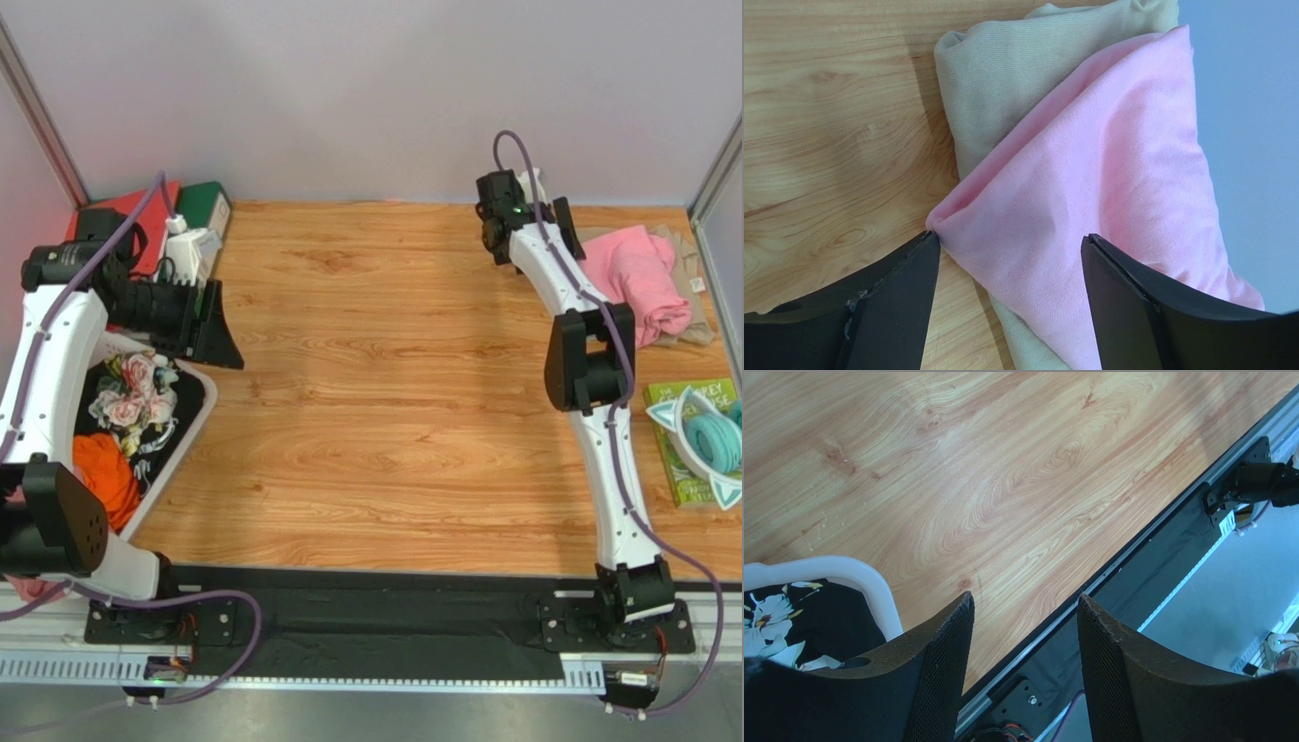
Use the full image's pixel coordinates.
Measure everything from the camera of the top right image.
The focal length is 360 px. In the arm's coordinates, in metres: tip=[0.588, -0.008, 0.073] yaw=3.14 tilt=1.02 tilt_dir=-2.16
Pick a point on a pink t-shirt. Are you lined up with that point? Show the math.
Pink t-shirt: pixel (1109, 208)
Spot straight below the gripper: (997, 237)
Error right in the picture ≈ 0.073 m
Error up in the picture ≈ 0.007 m
Picture right, in the arm's axes = (cos(yaw), sin(yaw)) = (cos(3.14), sin(3.14)) = (-1.000, 0.002)
Picture up, in the arm's axes = (-sin(yaw), cos(yaw)) = (-0.002, -1.000)
Move = error right × picture right + error up × picture up = 0.073 × (-1.000, 0.002) + 0.007 × (-0.002, -1.000) = (-0.073, -0.007) m
Target = tip + move = (0.588, -0.008) + (-0.073, -0.007) = (0.515, -0.015) m
Distance to move = √((-0.073)² + (-0.007)²) = 0.073 m
Lined up (within 0.02 m)? 0.073 ≥ 0.02, so no
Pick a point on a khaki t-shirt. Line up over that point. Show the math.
Khaki t-shirt: pixel (1018, 75)
Spot straight below the gripper: (997, 237)
Error right in the picture ≈ 0.020 m
Error up in the picture ≈ 0.072 m
Picture right, in the arm's axes = (cos(yaw), sin(yaw)) = (cos(3.14), sin(3.14)) = (-1.000, 0.002)
Picture up, in the arm's axes = (-sin(yaw), cos(yaw)) = (-0.002, -1.000)
Move = error right × picture right + error up × picture up = 0.020 × (-1.000, 0.002) + 0.072 × (-0.002, -1.000) = (-0.020, -0.072) m
Target = tip + move = (0.588, -0.008) + (-0.020, -0.072) = (0.568, -0.080) m
Distance to move = √((-0.020)² + (-0.072)²) = 0.075 m
Lined up to begin with (within 0.02 m)? 0.075 ≥ 0.02, so no
